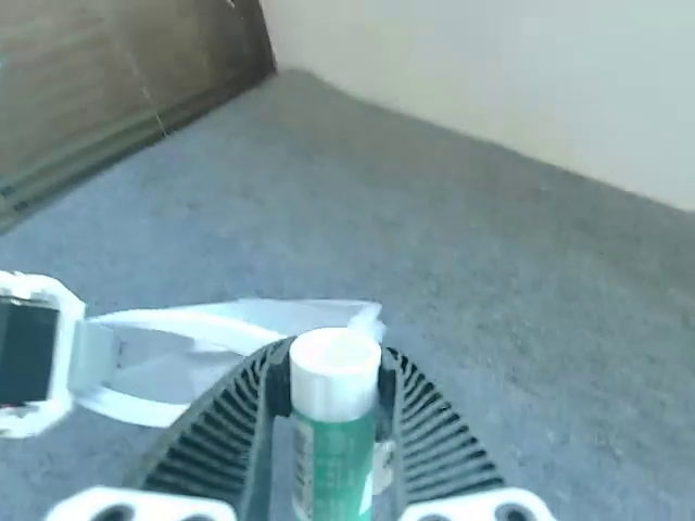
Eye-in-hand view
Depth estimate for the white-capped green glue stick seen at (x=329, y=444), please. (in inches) 4.4 inches.
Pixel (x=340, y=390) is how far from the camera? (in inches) 4.2 inches.
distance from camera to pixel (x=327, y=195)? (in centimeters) 51.1 centimeters.
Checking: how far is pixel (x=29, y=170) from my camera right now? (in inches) 23.3 inches.
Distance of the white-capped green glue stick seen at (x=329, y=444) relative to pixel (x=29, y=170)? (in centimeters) 63.7 centimeters.
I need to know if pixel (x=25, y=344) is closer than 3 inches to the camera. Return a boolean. False
